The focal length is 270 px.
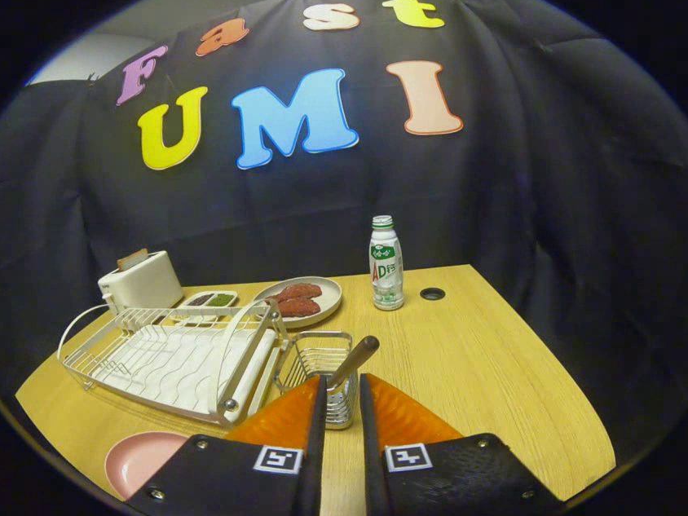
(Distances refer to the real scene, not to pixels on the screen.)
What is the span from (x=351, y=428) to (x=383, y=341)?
0.17 meters

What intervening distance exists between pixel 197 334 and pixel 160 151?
0.65 meters

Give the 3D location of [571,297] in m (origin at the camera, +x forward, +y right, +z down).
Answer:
(0.491, 0.586, 0.105)

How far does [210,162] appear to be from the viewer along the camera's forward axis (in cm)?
63.4

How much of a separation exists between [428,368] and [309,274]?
1.533 ft

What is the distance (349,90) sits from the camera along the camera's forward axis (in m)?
0.55

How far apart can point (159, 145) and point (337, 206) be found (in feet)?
2.05

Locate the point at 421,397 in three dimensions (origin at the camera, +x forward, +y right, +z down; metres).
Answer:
(0.258, 0.090, 0.182)

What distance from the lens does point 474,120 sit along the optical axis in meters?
0.54

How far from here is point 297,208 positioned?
65.8cm

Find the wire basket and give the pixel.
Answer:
(324, 368)

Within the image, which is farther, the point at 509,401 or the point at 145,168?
the point at 145,168

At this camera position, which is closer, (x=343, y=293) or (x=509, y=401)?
(x=509, y=401)

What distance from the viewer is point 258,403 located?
0.27m

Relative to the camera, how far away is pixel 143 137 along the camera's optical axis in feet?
1.98

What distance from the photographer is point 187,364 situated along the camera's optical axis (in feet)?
1.14

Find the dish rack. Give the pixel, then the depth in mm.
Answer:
(175, 356), 368 mm

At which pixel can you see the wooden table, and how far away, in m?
[485,361], 0.295 m

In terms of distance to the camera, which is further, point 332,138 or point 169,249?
point 169,249

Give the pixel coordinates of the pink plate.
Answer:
[138, 459]

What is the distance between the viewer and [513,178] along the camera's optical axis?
1.893 feet
